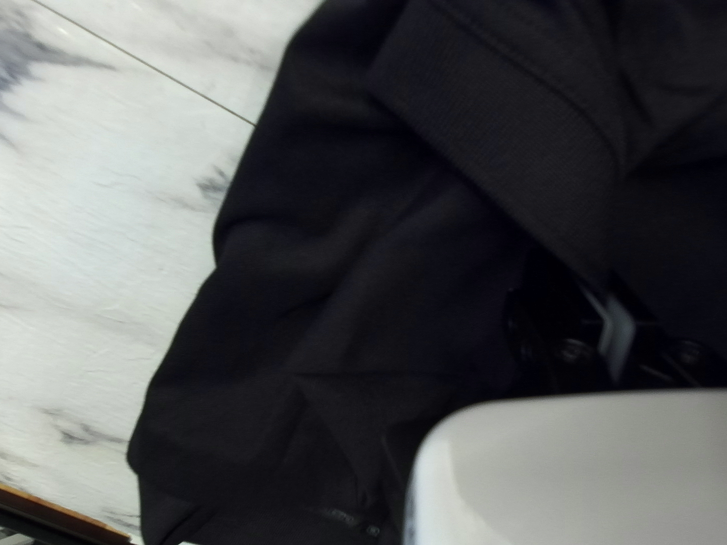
Prompt: Is the point at (483, 241) located more distant from the camera compared to the point at (16, 358)?
Response: No.

Prompt: Compute the depth of the point at (224, 250) in camera coordinates. Give it in centimetres.
Response: 19.4

Prompt: Depth difference? the point at (507, 353) vs. the point at (576, 128). Give it in centimetres.
Response: 6.7

Prompt: depth of the point at (331, 255)
Give it in centimetres.
Response: 19.1

Prompt: For this image, determine the depth of the point at (617, 422). Give it in centimetres.
Response: 7.7

